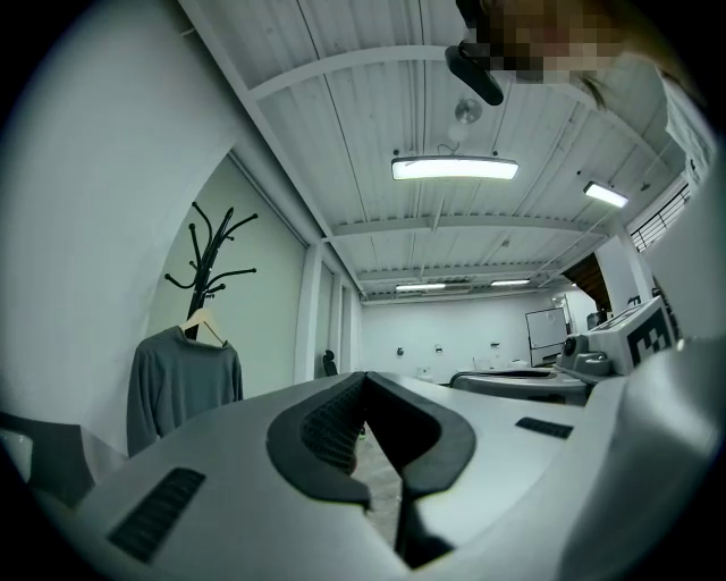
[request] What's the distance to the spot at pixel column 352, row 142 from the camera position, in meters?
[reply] 1.285 m.
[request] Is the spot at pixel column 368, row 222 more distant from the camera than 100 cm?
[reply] Yep.
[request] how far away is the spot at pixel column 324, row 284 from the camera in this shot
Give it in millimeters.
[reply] 2934 mm.
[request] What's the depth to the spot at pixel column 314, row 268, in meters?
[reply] 2.255 m.
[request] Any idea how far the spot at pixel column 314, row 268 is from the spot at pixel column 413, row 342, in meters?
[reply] 3.667 m.
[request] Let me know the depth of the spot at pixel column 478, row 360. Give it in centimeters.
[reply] 419.4 cm.
